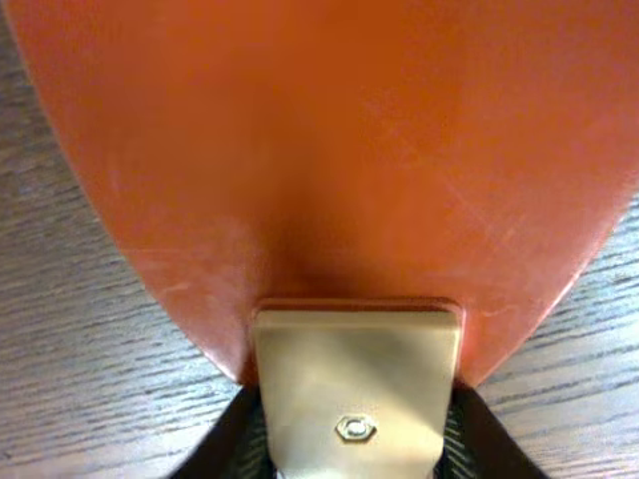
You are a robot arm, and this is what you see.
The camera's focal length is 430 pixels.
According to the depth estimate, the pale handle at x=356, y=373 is 68 mm from the camera.
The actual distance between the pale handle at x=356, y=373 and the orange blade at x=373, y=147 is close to 35 mm.
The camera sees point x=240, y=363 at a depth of 80 mm.
